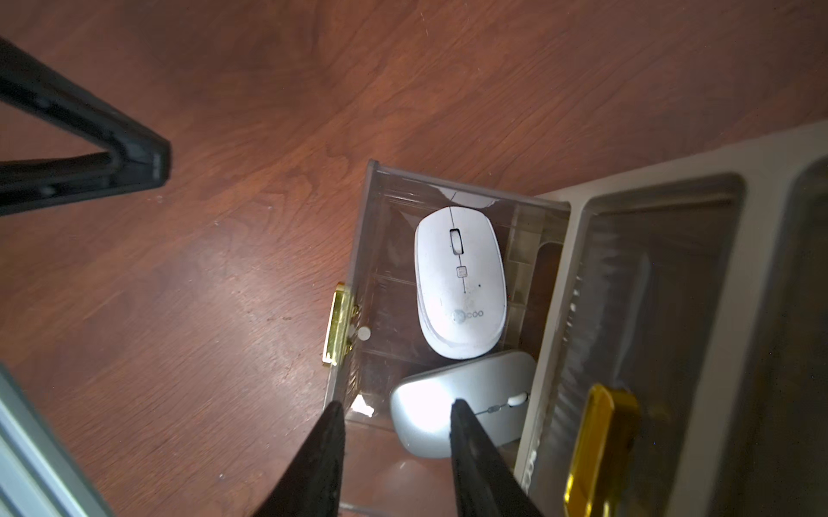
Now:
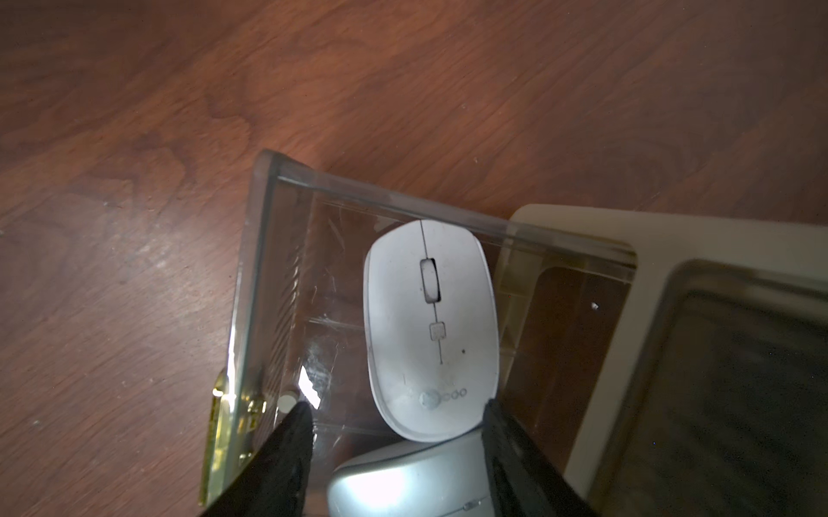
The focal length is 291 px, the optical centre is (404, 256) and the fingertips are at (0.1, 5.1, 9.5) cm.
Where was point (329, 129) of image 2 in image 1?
[394, 159]
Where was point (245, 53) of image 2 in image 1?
[348, 121]
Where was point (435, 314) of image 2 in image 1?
[460, 261]
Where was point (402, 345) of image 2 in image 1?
[439, 281]
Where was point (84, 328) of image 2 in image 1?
[251, 281]
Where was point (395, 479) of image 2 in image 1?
[437, 386]
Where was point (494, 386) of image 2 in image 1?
[503, 315]
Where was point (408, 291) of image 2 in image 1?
[442, 247]
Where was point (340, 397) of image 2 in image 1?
[400, 339]
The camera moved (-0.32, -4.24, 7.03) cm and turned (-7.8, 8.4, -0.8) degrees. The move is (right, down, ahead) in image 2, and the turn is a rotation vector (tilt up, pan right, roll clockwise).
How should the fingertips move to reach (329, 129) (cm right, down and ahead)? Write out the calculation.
Match in image 1: (394, 159)
Lens distortion: small
Corrected for the turn = (394, 159) rotated by (7.8, -8.4, 0.8) degrees = (351, 110)
Shift in x = 351 - 329 = 22 px
Pixels from centre = 351 - 404 = -53 px
Depth = (focal length * move right - pixels from centre * move ahead) / shift = (291 * (-0.32) - (-53) * 7.03) / 22 = (-93.12 - (-372.59)) / 22 = 279.47 / 22 = 12.7 cm
Right of the camera: about -3.3 cm
Down from the camera: about -5.2 cm
Offset = (right, down, depth) - fingertips = (-3.3, -5.2, 12.7) - (0.1, 5.1, 9.5) = (-3.4, -10.3, 3.2) cm
Between the fingers? no
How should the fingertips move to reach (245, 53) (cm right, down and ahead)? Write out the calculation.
Match in image 1: (348, 121)
Lens distortion: small
Corrected for the turn = (348, 121) rotated by (7.8, -8.4, 0.8) degrees = (298, 61)
Shift in x = 298 - 245 = 53 px
Pixels from centre = 298 - 404 = -106 px
Depth = (focal length * move right - pixels from centre * move ahead) / shift = (291 * (-0.32) - (-106) * 7.03) / 53 = (-93.12 - (-745.18)) / 53 = 652.06 / 53 = 12.3 cm
Right of the camera: about -6.7 cm
Down from the camera: about -8.0 cm
Offset = (right, down, depth) - fingertips = (-6.7, -8.0, 12.3) - (0.1, 5.1, 9.5) = (-6.8, -13.1, 2.8) cm
Between the fingers? no
